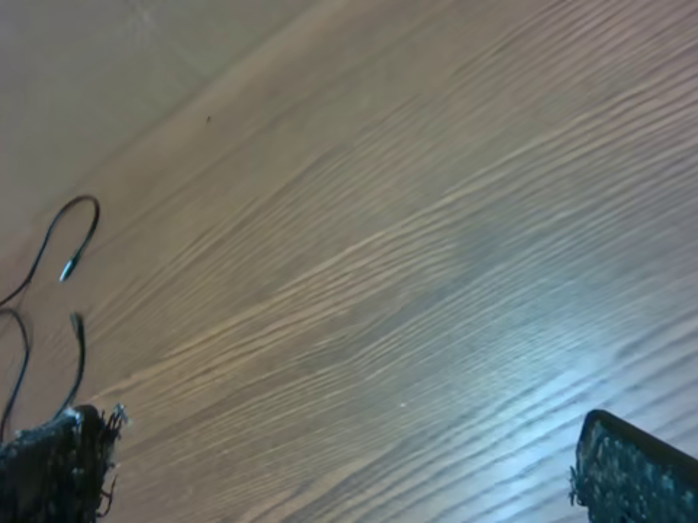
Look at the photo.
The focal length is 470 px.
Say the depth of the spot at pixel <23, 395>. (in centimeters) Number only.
56.3
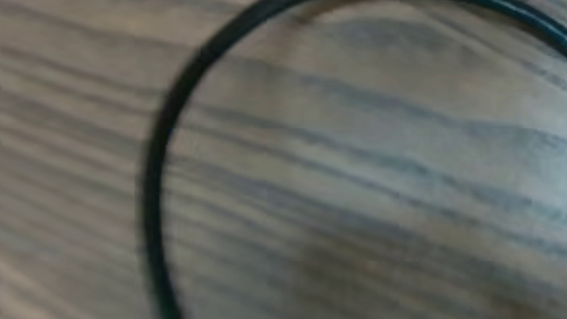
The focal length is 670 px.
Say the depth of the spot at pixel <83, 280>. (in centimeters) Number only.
21.2
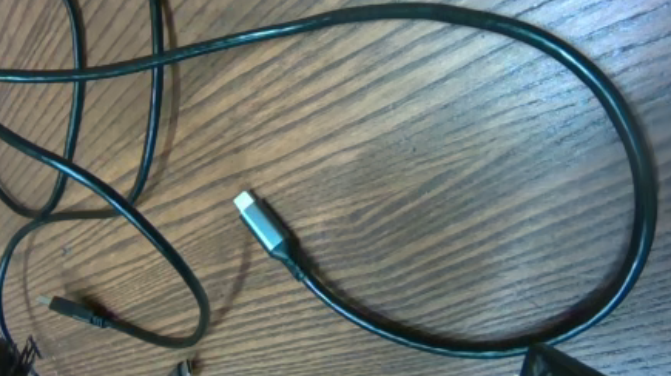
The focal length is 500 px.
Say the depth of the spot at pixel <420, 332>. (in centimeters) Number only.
18.4
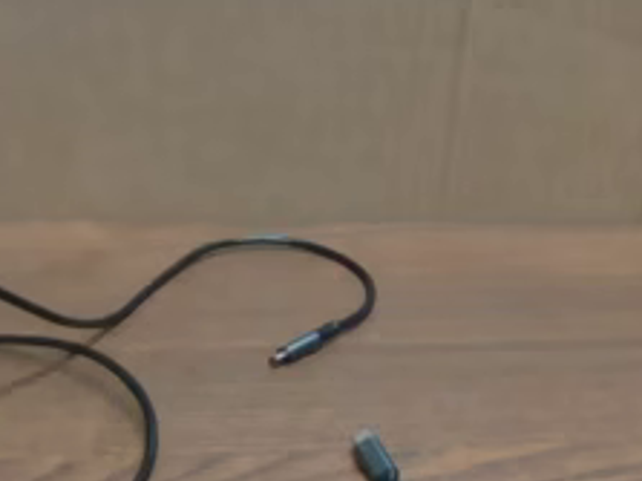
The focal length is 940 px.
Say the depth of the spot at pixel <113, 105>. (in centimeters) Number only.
59.5
